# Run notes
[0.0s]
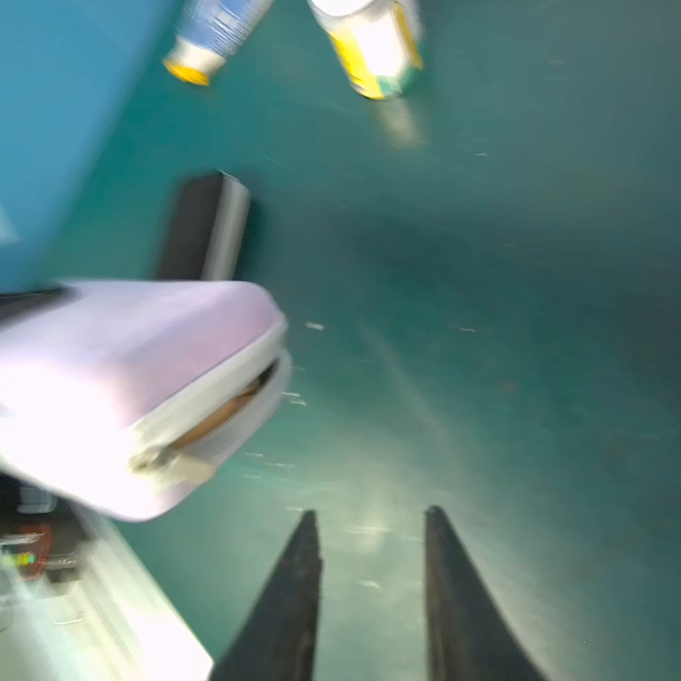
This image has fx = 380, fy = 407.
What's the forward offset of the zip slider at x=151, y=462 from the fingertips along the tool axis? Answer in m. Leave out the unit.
0.01
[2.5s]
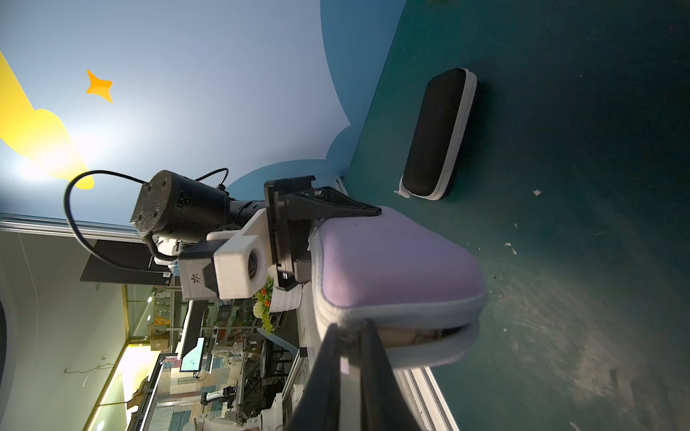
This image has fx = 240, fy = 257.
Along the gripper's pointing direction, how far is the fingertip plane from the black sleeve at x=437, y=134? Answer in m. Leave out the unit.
0.28
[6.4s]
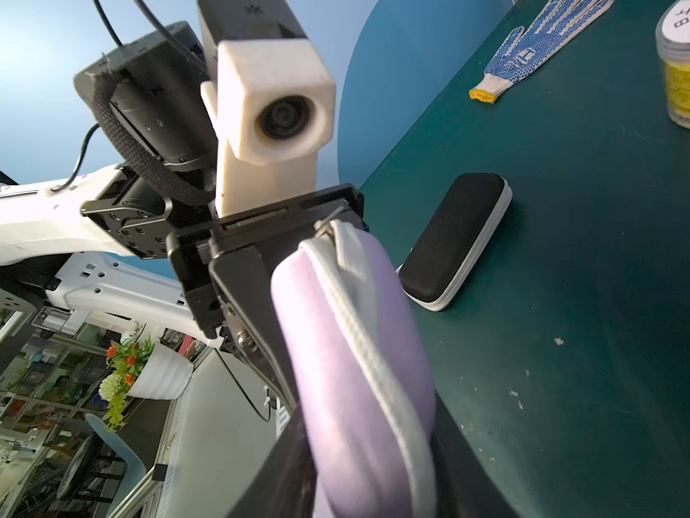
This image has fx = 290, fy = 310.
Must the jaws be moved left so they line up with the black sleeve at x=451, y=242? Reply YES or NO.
NO.
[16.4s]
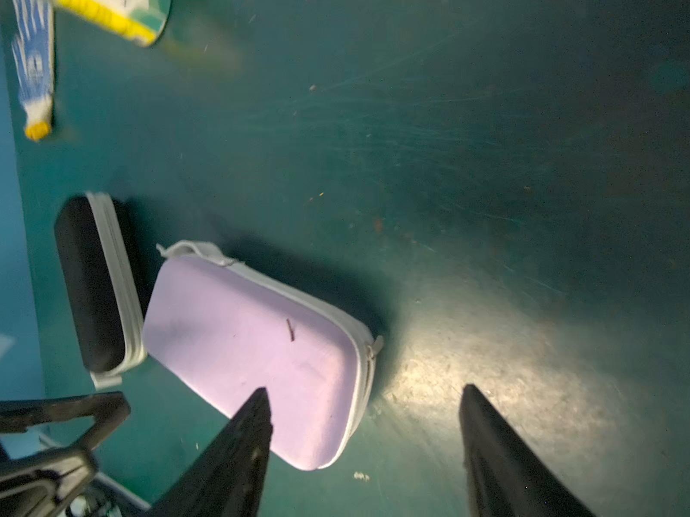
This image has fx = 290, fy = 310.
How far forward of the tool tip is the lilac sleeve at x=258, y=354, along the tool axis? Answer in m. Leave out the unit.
0.06
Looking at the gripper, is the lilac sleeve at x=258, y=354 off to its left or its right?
left
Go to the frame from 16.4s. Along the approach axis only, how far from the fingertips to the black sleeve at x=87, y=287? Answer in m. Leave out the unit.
0.18
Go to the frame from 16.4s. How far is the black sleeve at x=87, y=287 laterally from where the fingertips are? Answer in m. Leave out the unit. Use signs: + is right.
-0.27
